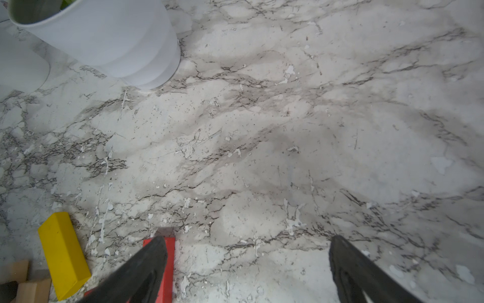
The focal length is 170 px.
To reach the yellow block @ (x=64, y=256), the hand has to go left.
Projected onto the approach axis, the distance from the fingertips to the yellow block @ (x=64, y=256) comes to 6.0 centimetres.
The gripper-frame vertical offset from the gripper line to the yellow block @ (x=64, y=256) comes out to 10.1 centimetres down.
